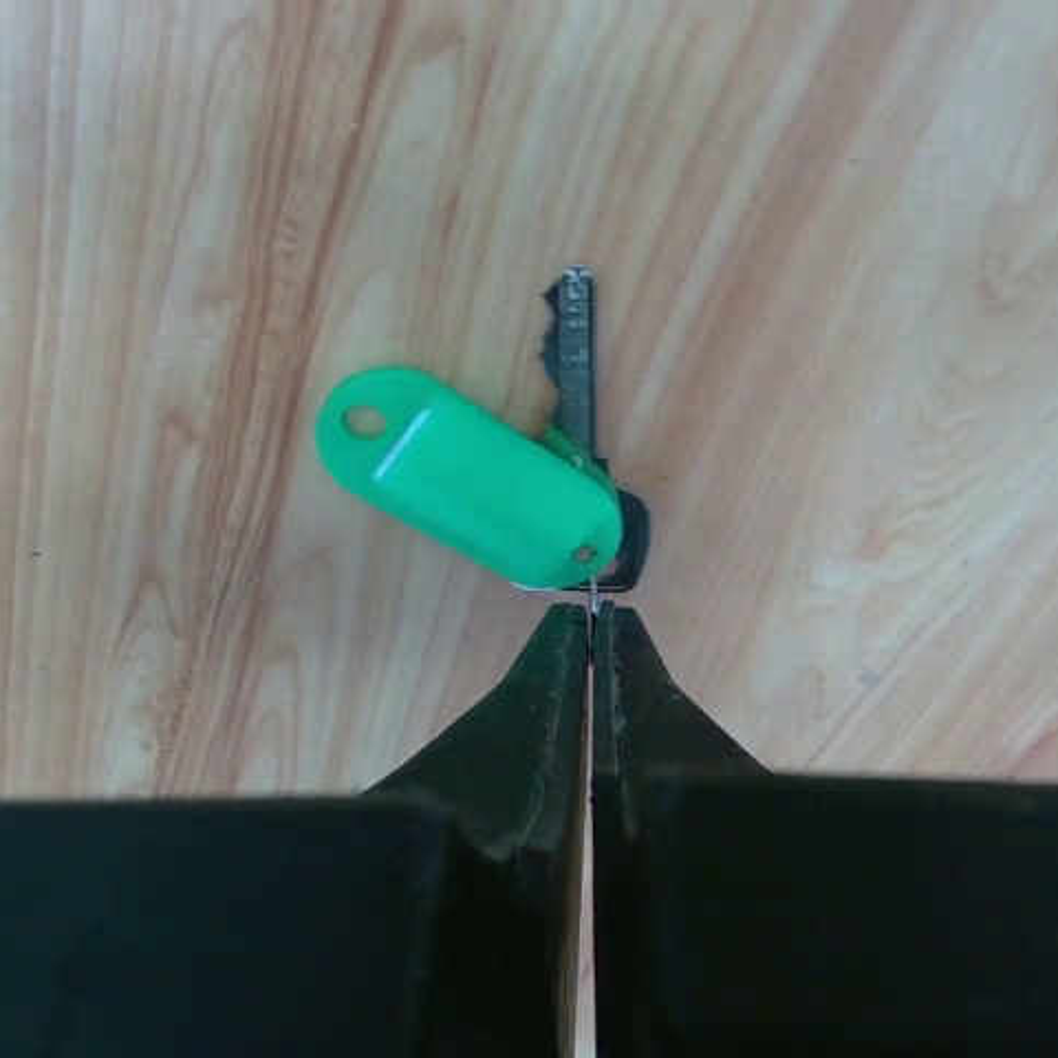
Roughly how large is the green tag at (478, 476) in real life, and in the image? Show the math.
Physical size ≈ 4.8 cm
Endpoints: (329, 395), (615, 551)
Size in the image = sqrt((615 - 329)^2 + (551 - 395)^2) = 326 px
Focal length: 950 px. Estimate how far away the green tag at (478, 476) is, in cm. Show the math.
Distance from the camera = focal length * physical size / size in the image = 950 * 4.8 / 326 = 14.0 cm
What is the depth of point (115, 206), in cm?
11.1
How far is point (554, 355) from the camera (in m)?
0.135
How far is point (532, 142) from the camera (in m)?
0.118
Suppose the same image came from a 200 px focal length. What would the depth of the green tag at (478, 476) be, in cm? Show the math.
Distance from the camera = focal length * physical size / size in the image = 200 * 4.8 / 326 = 2.9 cm
